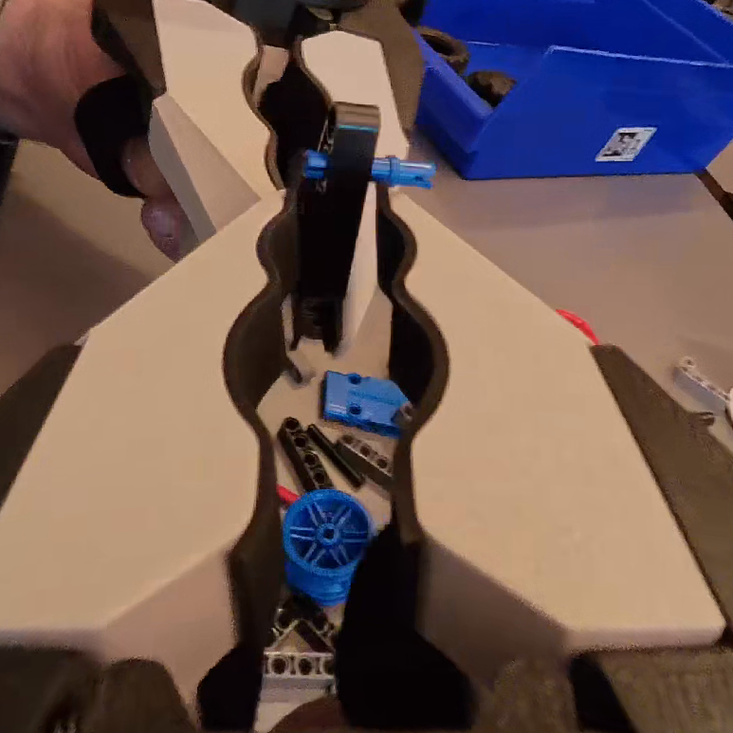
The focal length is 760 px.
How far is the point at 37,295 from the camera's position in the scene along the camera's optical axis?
0.300m

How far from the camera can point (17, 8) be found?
25.3 centimetres

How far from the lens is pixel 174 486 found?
0.077 metres

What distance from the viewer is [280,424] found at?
0.307 m

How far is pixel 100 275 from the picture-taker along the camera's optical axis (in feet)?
1.049

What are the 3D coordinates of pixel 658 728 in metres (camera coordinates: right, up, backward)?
(0.021, -0.026, -0.062)

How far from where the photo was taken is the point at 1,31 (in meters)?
0.256

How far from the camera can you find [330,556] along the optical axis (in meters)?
0.255

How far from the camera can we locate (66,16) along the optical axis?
0.245m

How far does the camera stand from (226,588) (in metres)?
0.072
